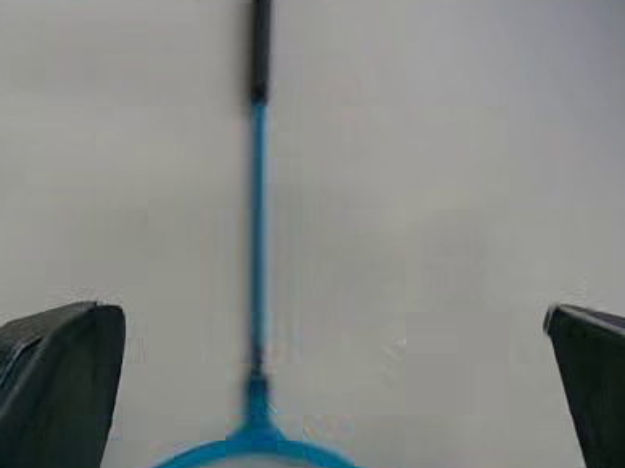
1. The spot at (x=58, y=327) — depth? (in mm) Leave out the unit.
74
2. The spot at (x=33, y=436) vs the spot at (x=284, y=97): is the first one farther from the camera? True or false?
False.
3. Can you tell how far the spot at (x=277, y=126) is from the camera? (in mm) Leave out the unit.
149
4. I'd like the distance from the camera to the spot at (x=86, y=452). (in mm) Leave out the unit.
80
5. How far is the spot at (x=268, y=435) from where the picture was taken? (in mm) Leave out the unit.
124
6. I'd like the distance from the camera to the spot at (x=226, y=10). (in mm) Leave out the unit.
157
